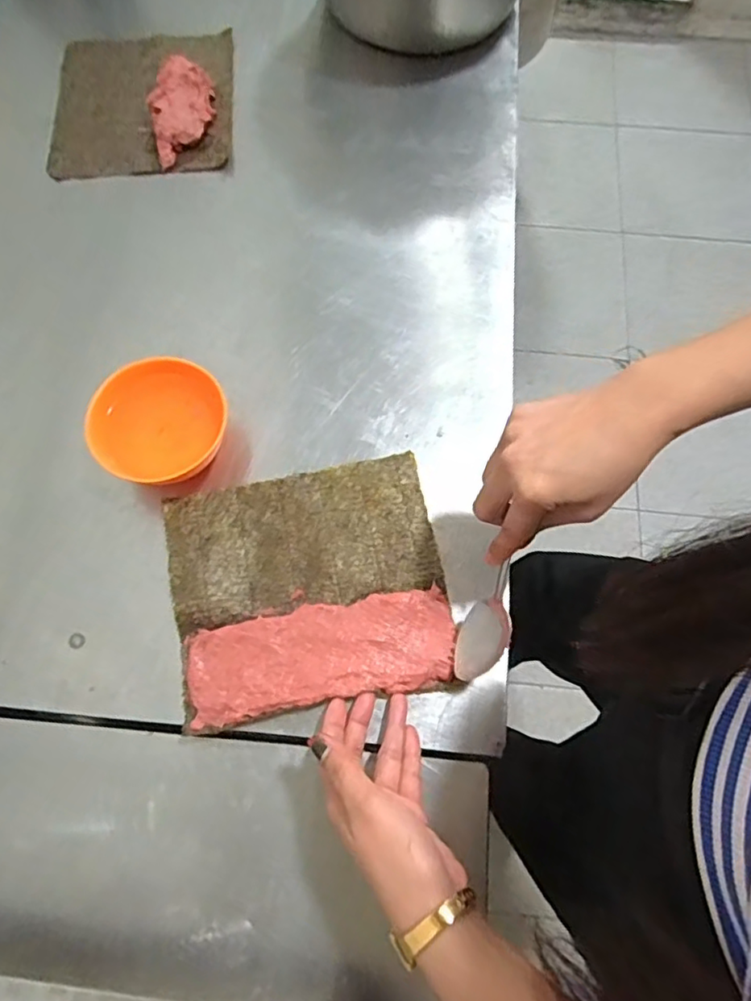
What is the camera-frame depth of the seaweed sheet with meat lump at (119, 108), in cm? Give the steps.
Edge pixels: (56, 104), (233, 104)
Real size parallel to the image plane ~ 18.1 cm
Size in pixels = 233 - 56 = 177 px
Focal length ~ 590 px
Depth = focal length * real size / size in pixels = 590 * 18.1 / 177 = 60.3 cm
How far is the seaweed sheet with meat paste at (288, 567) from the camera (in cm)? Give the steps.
Edge pixels: (174, 617), (441, 567)
Real size parallel to the image plane ~ 20.4 cm
Size in pixels = sqrt((441 - 174)**2 + (617 - 567)**2) = 272 px
Depth = focal length * real size / size in pixels = 590 * 20.4 / 272 = 44.2 cm
